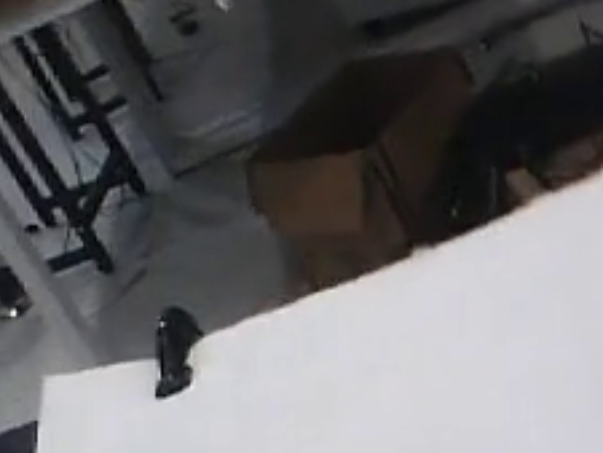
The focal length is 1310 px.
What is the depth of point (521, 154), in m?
2.135
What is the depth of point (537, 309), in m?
0.667
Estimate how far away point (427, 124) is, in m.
2.262
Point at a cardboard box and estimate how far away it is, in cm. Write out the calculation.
Pixel: (341, 180)
Edge pixels: (266, 216), (457, 120)
Size in the image = sqrt((457 - 266)^2 + (216 - 120)^2) = 214 px
Real size: about 37.8 cm
Depth = focal length * real size / size in the image = 1310 * 37.8 / 214 = 231.4 cm
